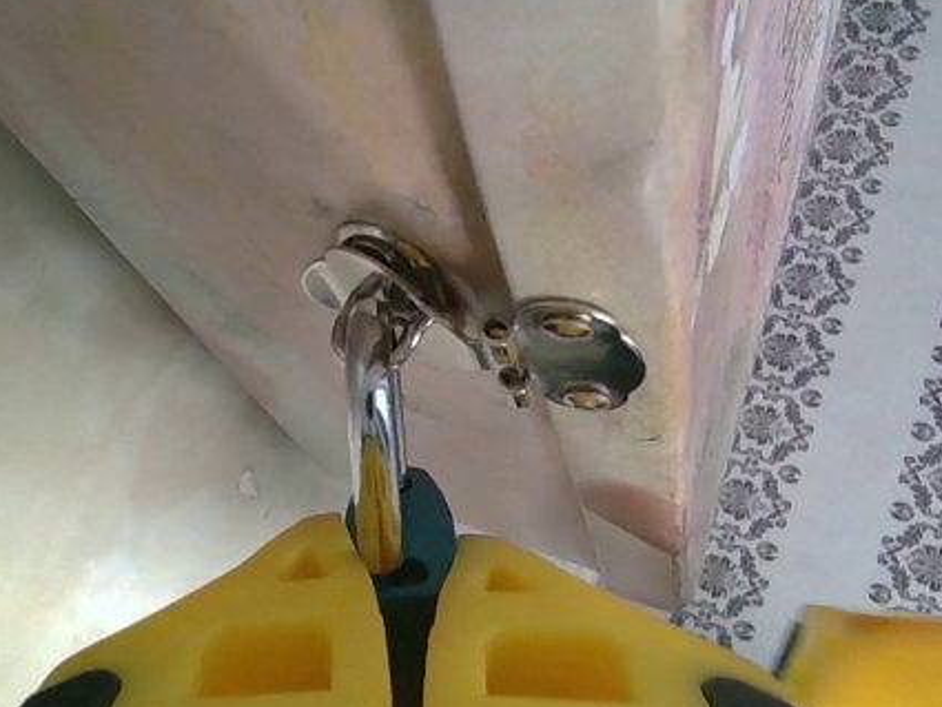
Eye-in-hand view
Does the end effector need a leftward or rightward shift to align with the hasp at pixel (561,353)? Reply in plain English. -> The lateral correction needed for the hasp at pixel (561,353) is to the right.
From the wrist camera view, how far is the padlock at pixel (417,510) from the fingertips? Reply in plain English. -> The distance from the fingertips to the padlock at pixel (417,510) is 1.0 cm.
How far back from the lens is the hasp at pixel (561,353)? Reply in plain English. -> The hasp at pixel (561,353) sits 8.4 cm from the camera.
